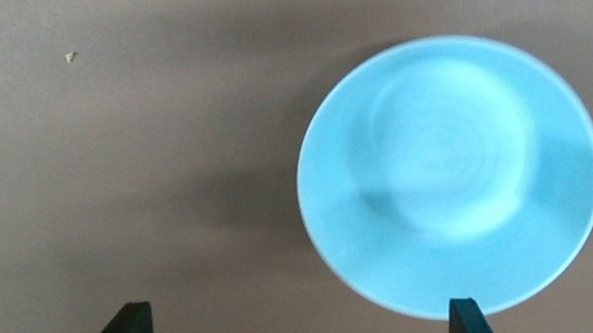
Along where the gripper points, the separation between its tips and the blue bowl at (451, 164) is 88 millimetres.
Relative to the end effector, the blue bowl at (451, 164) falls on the right.
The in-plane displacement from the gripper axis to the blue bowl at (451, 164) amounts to 69 millimetres to the right and 31 millimetres up.
